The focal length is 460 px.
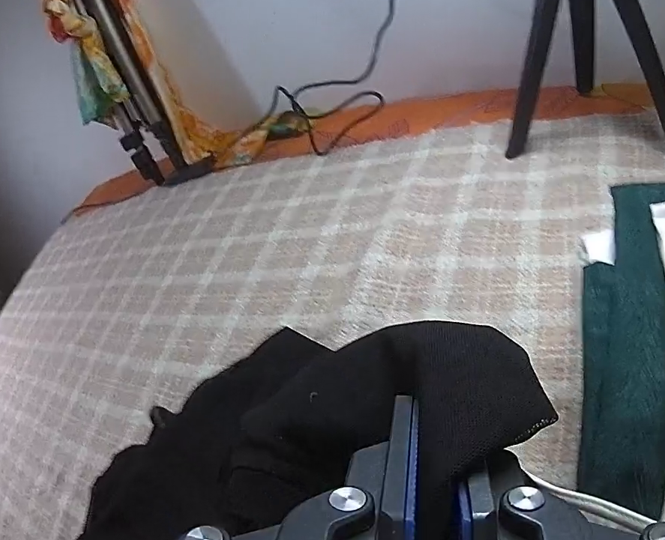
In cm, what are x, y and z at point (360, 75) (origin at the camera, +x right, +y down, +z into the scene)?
(2.3, -19.5, 43.4)

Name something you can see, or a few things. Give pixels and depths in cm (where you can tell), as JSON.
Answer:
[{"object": "black tripod", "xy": [590, 15], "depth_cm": 26.4}, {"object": "black garment", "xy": [342, 404]}]

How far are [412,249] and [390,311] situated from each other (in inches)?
2.08

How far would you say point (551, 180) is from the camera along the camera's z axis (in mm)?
292

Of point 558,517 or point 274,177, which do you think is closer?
point 558,517

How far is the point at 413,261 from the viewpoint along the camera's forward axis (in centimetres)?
29.5

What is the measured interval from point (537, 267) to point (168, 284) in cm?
30.3

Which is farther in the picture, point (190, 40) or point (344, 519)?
point (190, 40)

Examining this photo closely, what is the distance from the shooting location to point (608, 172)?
27.5 cm

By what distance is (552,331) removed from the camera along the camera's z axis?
0.218 m

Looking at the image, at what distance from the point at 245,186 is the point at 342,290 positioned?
0.186 m

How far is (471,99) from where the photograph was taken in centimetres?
39.3

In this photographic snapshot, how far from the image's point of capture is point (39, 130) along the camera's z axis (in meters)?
0.655

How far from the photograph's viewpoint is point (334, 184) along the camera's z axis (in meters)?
0.383

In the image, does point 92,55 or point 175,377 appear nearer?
point 175,377

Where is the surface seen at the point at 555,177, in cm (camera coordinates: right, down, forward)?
(15.4, -6.7, 29.3)

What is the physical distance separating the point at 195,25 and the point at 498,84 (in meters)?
0.324

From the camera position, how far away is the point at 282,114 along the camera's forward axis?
19.38 inches
